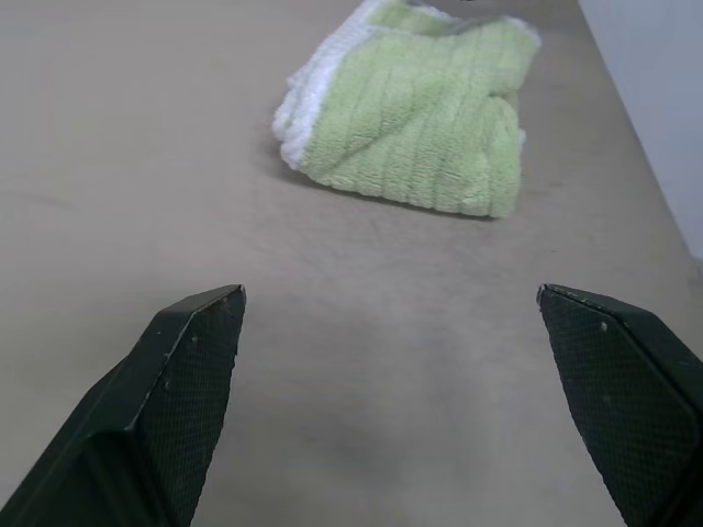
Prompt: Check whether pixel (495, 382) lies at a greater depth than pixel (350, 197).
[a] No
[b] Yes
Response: [a]

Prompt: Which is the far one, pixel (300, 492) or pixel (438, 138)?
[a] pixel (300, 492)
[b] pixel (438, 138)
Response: [b]

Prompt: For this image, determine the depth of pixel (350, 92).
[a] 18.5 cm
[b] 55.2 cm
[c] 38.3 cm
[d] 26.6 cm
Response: [a]

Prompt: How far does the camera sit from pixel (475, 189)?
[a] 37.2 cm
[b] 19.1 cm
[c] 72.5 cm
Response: [b]

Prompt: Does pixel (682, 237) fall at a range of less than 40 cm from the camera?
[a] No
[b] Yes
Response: [b]

